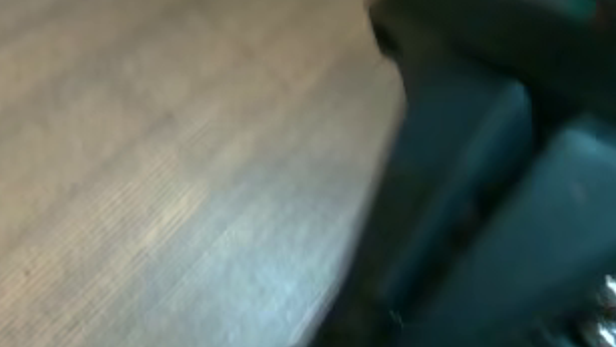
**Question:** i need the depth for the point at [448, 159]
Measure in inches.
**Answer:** It's about 4.4 in away.

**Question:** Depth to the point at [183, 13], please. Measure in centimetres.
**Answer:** Estimated at 45.3 cm.

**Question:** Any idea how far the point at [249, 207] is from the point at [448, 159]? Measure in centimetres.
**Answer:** approx 27.9 cm

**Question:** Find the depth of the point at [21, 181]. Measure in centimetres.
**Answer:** About 32.1 cm from the camera.

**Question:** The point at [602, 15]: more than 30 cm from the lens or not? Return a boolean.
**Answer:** False

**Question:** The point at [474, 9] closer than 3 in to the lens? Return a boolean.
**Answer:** False

